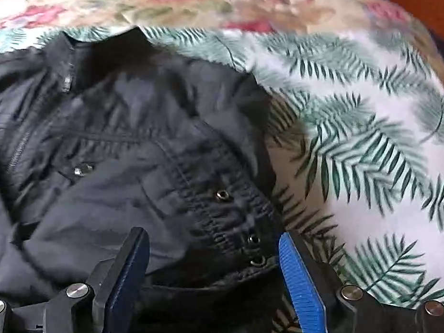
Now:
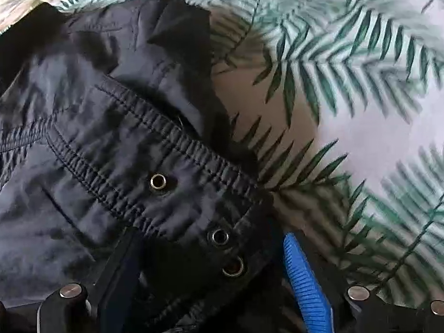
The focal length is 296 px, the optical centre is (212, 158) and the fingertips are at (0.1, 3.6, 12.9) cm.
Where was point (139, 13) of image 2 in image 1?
[223, 79]
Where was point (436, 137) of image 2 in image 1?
[398, 230]
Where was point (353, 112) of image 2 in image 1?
[349, 200]
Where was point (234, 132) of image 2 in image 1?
[270, 190]
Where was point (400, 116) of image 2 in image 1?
[379, 211]
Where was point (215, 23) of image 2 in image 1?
[272, 107]
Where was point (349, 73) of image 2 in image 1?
[354, 174]
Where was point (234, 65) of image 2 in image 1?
[280, 145]
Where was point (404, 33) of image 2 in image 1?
[400, 156]
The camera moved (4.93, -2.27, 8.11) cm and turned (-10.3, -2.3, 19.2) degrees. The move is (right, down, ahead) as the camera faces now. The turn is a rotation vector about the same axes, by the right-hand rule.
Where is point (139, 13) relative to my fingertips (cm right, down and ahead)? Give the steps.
Match in image 1: (223, 79)
Lens distortion: too large to triangulate
Estimated depth ≈ 24.1 cm
Right of the camera ≈ -6.7 cm
Down from the camera ≈ -13.3 cm
From the fingertips = (right, down, depth) − fingertips = (-6.7, -13.3, 24.1) − (0.1, 3.6, 12.9) = (-6.8, -16.9, 11.2) cm
Between the fingers? no
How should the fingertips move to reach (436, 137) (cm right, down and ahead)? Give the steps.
Match in image 1: (398, 230)
Lens distortion: too large to triangulate
Estimated depth ≈ 14.1 cm
Right of the camera ≈ 13.6 cm
Down from the camera ≈ -1.3 cm
From the fingertips = (right, down, depth) − fingertips = (13.6, -1.3, 14.1) − (0.1, 3.6, 12.9) = (13.5, -4.9, 1.2) cm
Between the fingers? no
